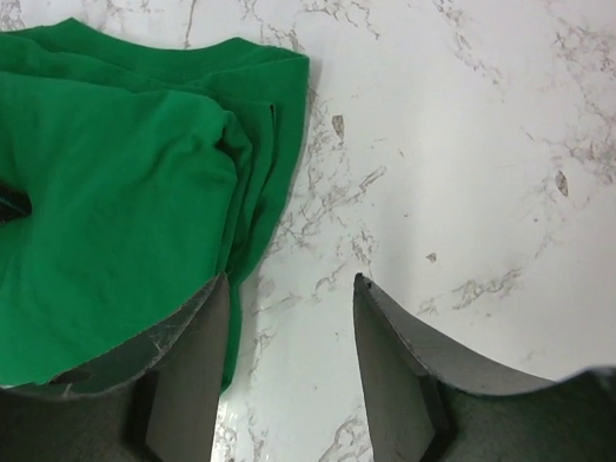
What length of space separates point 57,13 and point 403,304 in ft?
1.049

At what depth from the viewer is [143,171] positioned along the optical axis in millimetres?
262

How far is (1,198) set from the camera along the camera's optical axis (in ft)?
0.907

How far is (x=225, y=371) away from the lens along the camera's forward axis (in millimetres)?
259

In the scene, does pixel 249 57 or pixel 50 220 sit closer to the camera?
pixel 50 220

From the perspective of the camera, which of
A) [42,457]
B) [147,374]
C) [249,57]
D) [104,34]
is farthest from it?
[104,34]

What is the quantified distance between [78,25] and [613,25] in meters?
0.339

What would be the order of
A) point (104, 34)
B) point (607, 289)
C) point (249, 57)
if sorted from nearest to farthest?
point (607, 289) < point (249, 57) < point (104, 34)

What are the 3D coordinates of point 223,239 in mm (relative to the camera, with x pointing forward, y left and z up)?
(260, 48, -5)

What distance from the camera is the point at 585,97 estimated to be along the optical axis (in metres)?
0.258

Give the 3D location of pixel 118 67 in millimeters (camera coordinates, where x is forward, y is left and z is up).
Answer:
(295, 124, 107)

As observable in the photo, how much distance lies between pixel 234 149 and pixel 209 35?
9.7 cm

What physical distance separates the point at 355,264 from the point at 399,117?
0.091m

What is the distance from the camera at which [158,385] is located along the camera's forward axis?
2.89 inches

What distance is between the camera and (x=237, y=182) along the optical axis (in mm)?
262

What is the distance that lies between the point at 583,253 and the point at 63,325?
0.285m

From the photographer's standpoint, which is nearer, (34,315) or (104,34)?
(34,315)

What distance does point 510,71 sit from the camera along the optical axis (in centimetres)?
26.8

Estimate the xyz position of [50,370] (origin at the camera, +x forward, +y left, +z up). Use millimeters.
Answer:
(251, 143, -77)

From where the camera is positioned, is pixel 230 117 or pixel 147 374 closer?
pixel 147 374

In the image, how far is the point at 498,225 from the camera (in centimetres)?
25.4

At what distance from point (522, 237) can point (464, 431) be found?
22.1 centimetres

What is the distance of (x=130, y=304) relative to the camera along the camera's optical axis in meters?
0.256
